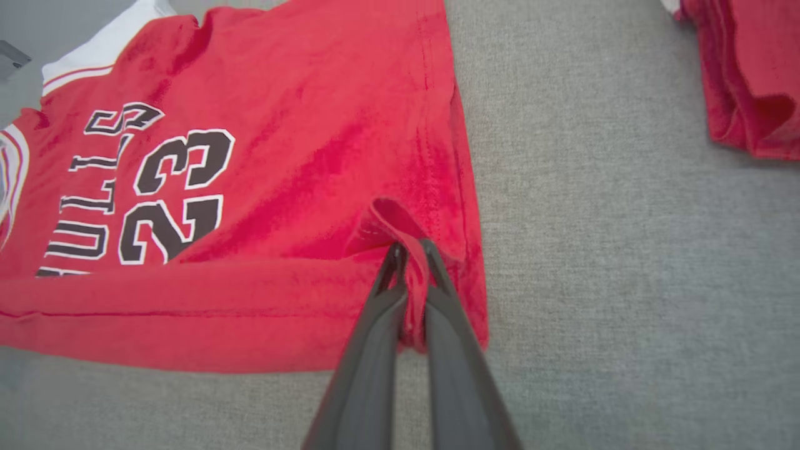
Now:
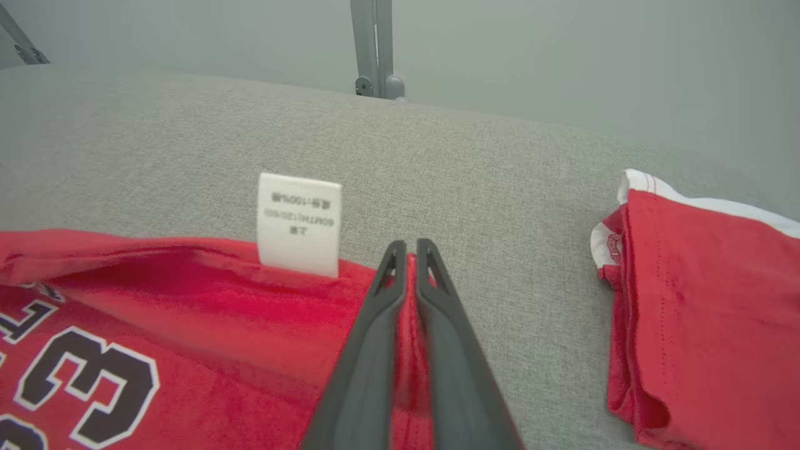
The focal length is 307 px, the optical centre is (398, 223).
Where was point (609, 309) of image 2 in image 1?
[695, 50]
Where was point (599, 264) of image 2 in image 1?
[672, 9]
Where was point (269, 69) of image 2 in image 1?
out of view
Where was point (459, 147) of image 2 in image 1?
out of view
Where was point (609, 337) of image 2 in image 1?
[700, 76]
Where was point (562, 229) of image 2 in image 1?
out of view
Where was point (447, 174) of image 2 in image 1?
out of view
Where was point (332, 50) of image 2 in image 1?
out of view
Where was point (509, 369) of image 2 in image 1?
[591, 134]
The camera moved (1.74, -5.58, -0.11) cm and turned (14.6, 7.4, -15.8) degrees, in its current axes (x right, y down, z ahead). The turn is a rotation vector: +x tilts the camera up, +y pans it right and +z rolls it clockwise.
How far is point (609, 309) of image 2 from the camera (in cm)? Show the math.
Match in image 1: (695, 50)
Lens distortion: too large to triangulate
Estimated depth: about 17.8 cm
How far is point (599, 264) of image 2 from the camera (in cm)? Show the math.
Match in image 1: (672, 9)
Lens distortion: too large to triangulate
Estimated depth: about 19.3 cm
